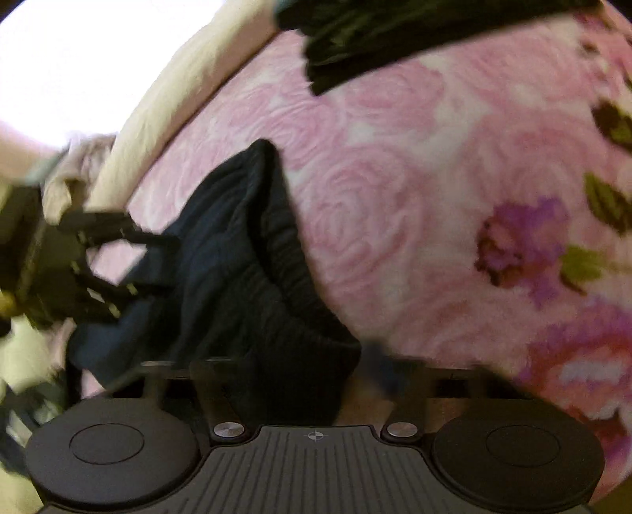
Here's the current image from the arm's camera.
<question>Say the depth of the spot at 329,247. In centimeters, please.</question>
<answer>18.2 centimeters.</answer>
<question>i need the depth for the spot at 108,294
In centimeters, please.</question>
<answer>23.2 centimeters.</answer>
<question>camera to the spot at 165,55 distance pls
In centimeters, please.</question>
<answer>120.2 centimeters.</answer>
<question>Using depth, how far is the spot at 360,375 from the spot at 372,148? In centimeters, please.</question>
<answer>14.7 centimeters.</answer>
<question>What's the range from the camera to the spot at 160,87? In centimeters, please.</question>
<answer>54.7 centimeters.</answer>
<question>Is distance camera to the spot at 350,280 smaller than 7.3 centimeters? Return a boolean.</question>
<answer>False</answer>
